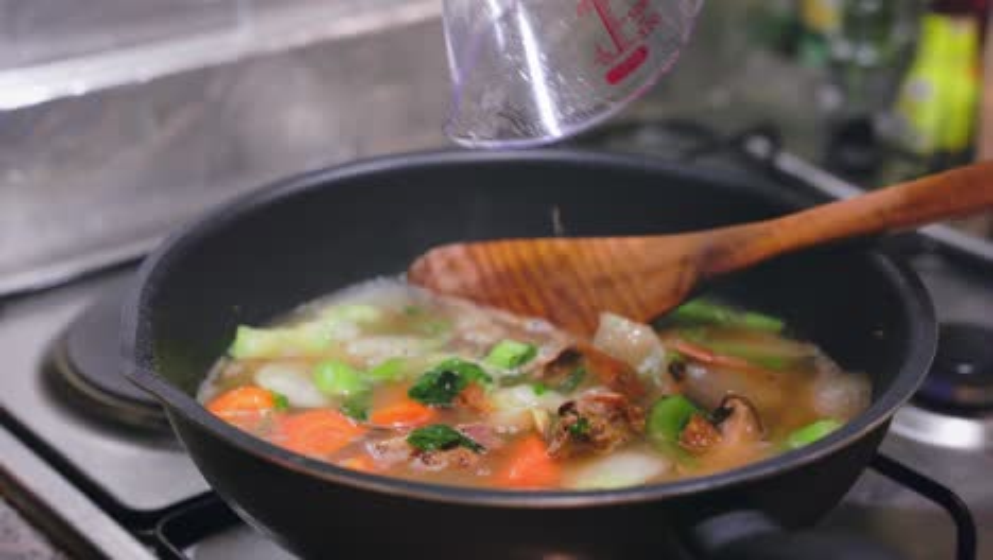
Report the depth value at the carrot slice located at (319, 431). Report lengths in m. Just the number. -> 0.612
